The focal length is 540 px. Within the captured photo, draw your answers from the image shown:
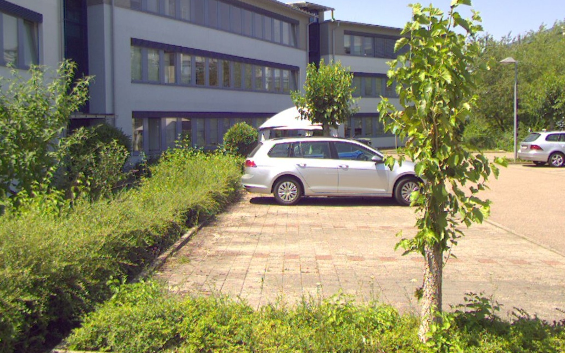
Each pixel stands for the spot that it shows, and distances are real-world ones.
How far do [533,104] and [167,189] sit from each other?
20.5 metres

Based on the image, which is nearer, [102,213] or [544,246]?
[102,213]

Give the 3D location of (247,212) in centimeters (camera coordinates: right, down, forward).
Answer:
(-66, 64, 1024)

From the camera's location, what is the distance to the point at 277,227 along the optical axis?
8.64m

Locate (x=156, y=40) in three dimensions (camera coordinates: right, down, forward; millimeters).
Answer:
(-6106, -6325, 25564)

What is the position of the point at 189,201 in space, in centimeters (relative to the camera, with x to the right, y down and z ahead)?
(-155, 40, 894)

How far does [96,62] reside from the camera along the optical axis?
74.1 feet

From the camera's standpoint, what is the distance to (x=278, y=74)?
121 feet

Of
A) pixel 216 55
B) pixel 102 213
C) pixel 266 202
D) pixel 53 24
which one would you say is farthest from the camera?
pixel 216 55

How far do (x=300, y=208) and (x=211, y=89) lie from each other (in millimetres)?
20102

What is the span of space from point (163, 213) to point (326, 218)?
361cm

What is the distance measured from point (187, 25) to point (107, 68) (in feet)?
20.7

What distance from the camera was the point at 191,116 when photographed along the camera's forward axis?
28.5 metres

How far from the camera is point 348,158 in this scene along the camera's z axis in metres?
11.9

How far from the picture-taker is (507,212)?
10368 mm

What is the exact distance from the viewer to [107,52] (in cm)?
2271

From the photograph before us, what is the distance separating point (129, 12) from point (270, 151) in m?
15.1

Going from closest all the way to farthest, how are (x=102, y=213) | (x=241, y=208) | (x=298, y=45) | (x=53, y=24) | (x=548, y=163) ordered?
(x=102, y=213)
(x=241, y=208)
(x=53, y=24)
(x=548, y=163)
(x=298, y=45)

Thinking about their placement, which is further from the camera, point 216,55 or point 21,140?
point 216,55

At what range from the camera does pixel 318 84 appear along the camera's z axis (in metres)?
14.2

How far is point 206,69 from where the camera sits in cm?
2946

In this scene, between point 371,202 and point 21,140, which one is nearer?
point 21,140

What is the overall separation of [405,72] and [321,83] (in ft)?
35.1
